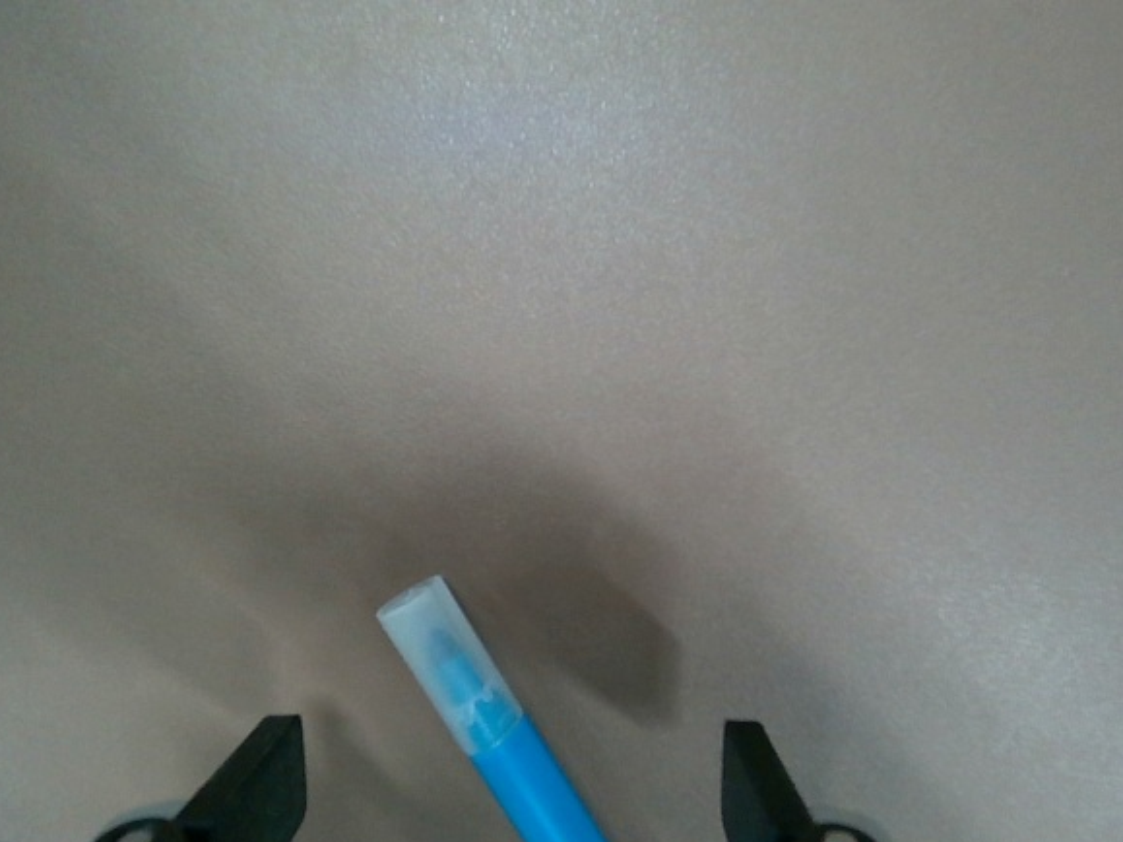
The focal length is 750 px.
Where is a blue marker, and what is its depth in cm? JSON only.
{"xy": [514, 773], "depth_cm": 16.0}
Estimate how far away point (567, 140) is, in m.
0.148
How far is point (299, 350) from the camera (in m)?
0.155
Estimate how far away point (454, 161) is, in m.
0.148
